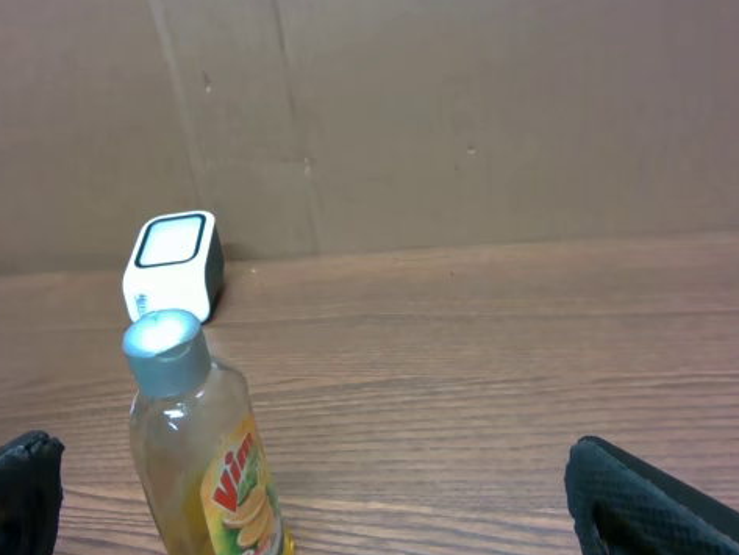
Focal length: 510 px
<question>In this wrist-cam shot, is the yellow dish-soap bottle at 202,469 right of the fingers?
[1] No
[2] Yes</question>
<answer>[1] No</answer>
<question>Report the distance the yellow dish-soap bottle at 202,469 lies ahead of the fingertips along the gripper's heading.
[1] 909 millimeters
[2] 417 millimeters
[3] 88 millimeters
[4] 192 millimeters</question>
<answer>[3] 88 millimeters</answer>
